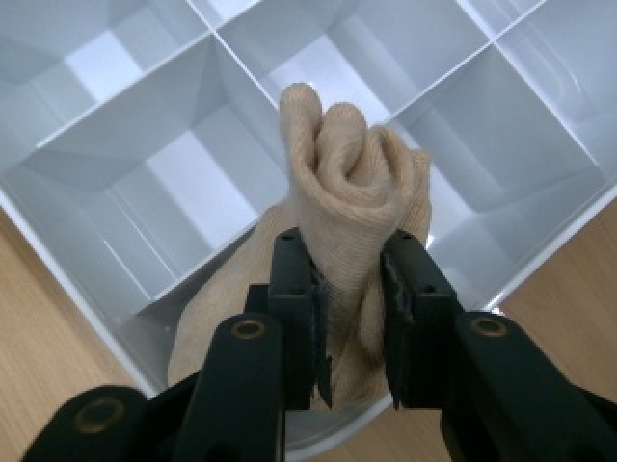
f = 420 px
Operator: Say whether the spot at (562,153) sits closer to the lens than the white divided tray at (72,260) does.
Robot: No.
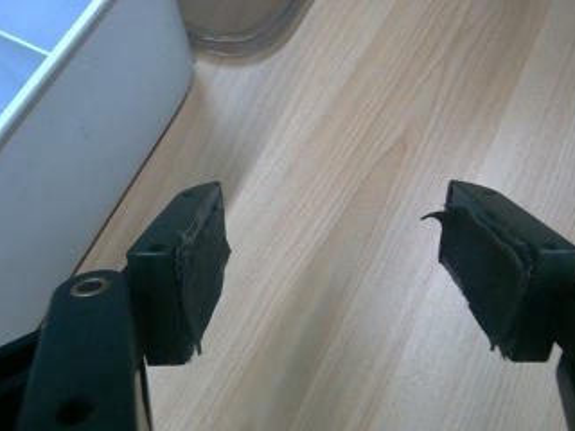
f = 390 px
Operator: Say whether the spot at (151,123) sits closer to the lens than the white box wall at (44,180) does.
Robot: No.
